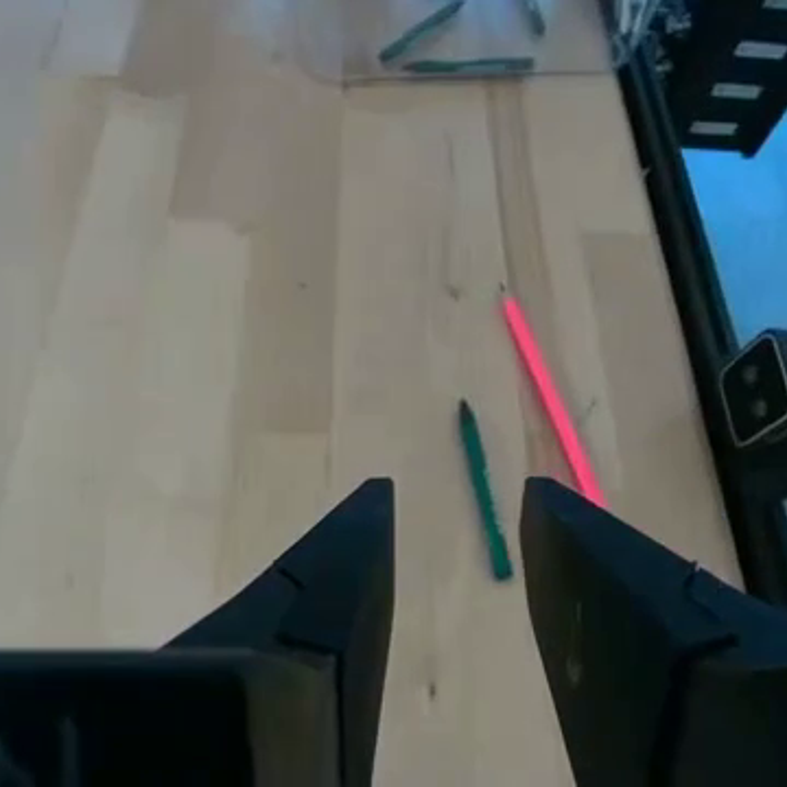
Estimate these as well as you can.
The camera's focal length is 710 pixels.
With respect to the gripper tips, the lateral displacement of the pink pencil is 6 centimetres right.
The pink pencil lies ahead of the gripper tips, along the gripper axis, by 26 centimetres.
